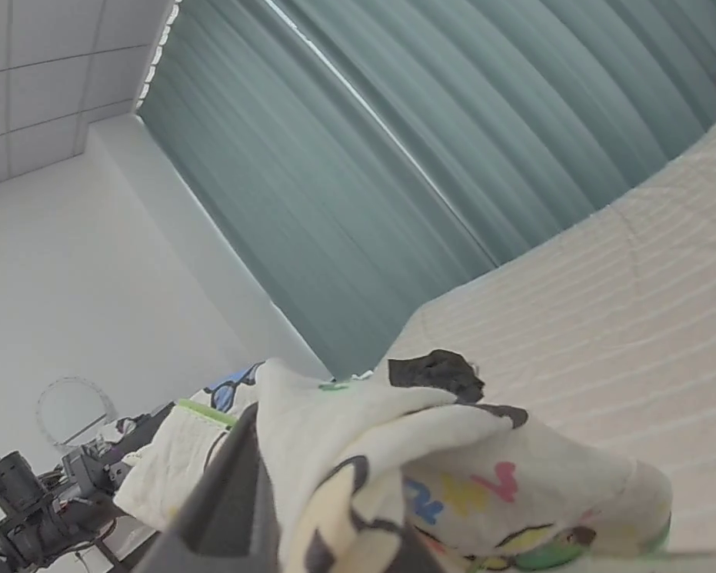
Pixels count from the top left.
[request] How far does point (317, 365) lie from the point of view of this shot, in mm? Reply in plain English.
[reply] From where the picture was taken, point (317, 365) is about 3202 millimeters away.
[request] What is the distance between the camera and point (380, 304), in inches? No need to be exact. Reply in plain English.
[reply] In this image, the depth of point (380, 304) is roughly 104 inches.
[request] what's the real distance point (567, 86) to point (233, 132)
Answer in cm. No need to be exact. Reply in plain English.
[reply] Taking depth into account, point (567, 86) and point (233, 132) are 203 centimeters apart.
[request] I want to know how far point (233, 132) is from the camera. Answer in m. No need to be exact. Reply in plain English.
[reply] The camera sees point (233, 132) at a depth of 2.46 meters.
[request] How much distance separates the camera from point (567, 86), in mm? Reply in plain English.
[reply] The camera sees point (567, 86) at a depth of 1458 millimeters.
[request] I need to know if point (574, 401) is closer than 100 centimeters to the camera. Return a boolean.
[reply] True
